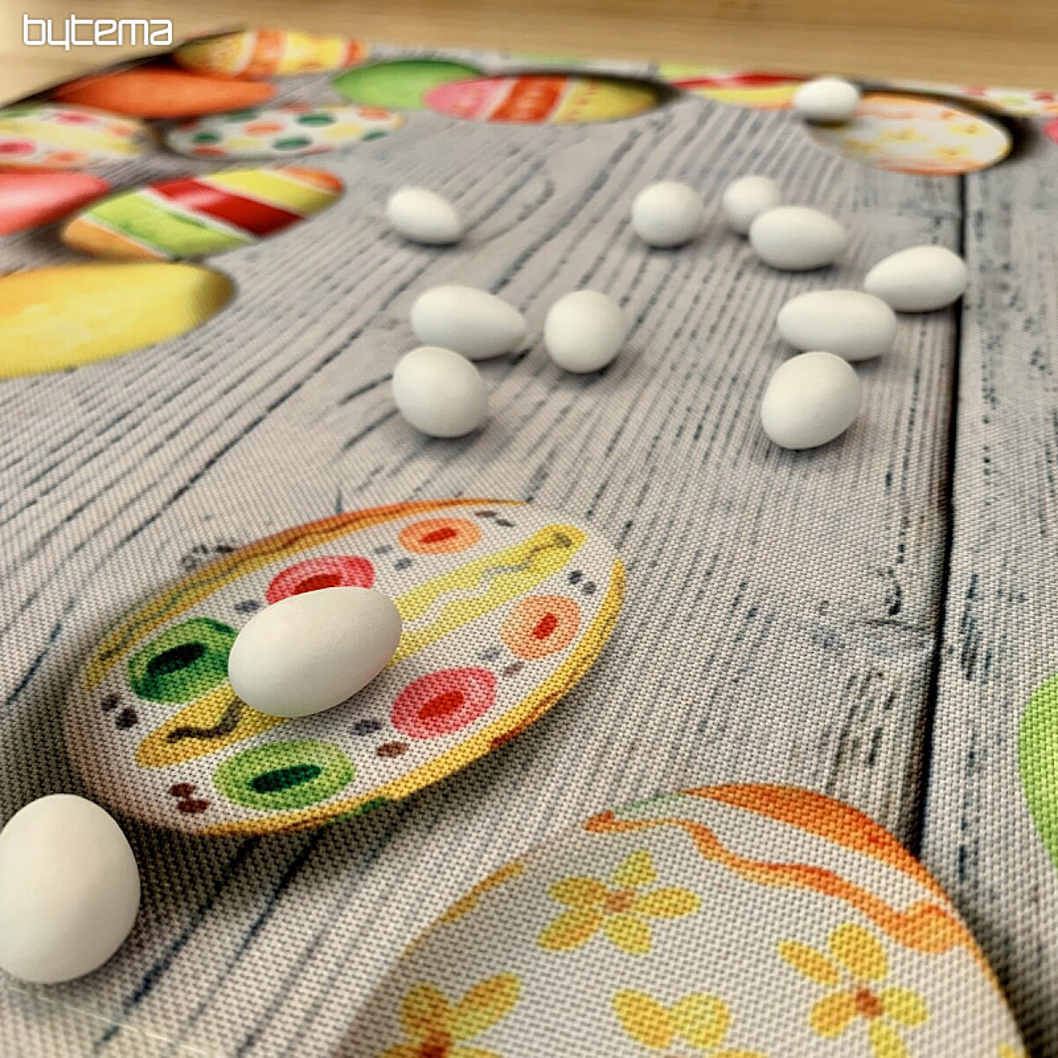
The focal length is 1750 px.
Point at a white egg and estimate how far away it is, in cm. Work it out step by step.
Position in the image: (312, 650)
Edge pixels: (233, 684), (400, 615)
Apparent size = √((400 - 233)² + (684 - 615)²) = 181 px
Physical size ≈ 2.2 cm
Distance = focal length × physical size / apparent size = 1750 × 2.2 / 181 = 21.3 cm
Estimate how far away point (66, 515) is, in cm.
24.4
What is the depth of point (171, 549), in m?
0.239
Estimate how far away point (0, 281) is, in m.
0.294
